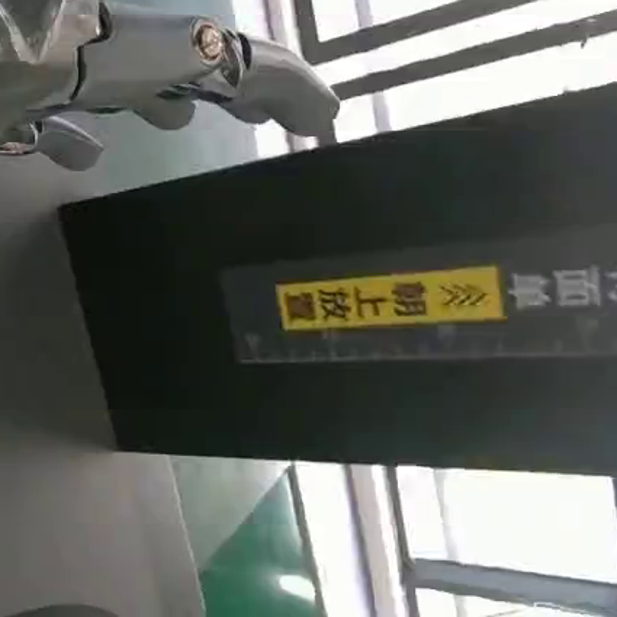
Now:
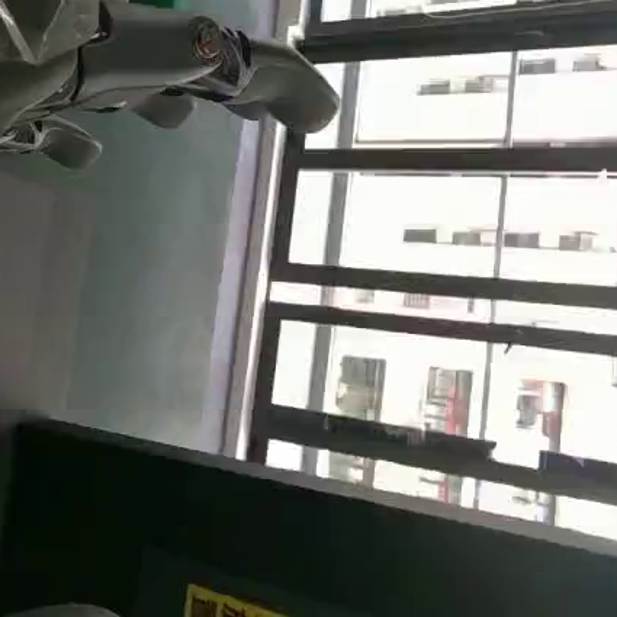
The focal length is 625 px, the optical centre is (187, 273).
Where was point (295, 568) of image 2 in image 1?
[416, 228]
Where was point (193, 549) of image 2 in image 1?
[305, 252]
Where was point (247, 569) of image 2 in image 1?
[366, 249]
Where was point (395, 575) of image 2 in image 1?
[526, 192]
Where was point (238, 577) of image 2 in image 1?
[359, 260]
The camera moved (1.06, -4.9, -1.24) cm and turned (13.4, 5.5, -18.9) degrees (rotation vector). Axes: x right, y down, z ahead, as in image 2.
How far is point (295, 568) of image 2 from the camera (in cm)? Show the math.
In image 1: (416, 228)
Lens distortion: small
With the camera's turn undone = (416, 228) rotated by (-13.4, -5.5, 18.9) degrees = (334, 439)
Disparity in y = 439 - 568 = -129 px
Pixels from centre = 439 - 273 = 166 px
Depth = (focal length · move down - pixels from centre · move ahead) / disparity = (625 · (-4.9) - 166 · (-1.24)) / (-129) = (-3062.5 - (-205.84)) / (-129) = -2856.66 / (-129) = 22.1 cm
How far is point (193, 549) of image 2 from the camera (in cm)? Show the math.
In image 1: (305, 252)
Lens distortion: small
With the camera's turn undone = (305, 252) rotated by (-13.4, -5.5, 18.9) degrees = (223, 427)
Disparity in y = 427 - 549 = -122 px
Pixels from centre = 427 - 273 = 154 px
Depth = (focal length · move down - pixels from centre · move ahead) / disparity = (625 · (-4.9) - 154 · (-1.24)) / (-122) = (-3062.5 - (-190.96)) / (-122) = -2871.54 / (-122) = 23.5 cm
